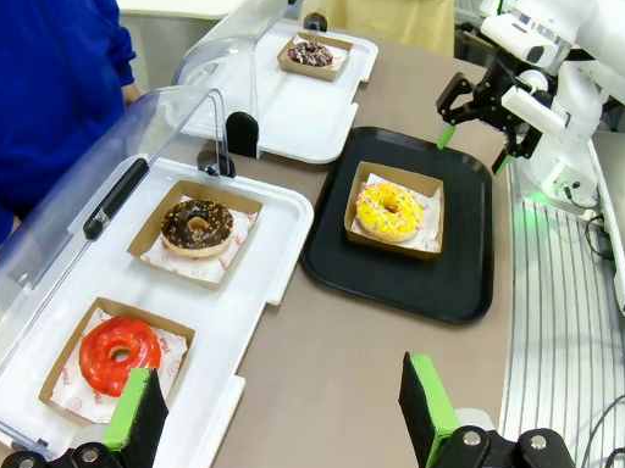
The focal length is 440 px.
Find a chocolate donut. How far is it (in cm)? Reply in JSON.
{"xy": [197, 226], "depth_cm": 57.2}
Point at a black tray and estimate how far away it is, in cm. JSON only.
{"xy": [447, 289], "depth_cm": 54.1}
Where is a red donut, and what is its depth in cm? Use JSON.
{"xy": [121, 334], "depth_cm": 46.3}
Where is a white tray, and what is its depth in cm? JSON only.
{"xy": [221, 316], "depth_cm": 51.7}
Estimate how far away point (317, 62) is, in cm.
83.3
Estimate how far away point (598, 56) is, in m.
0.389
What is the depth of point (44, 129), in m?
0.569
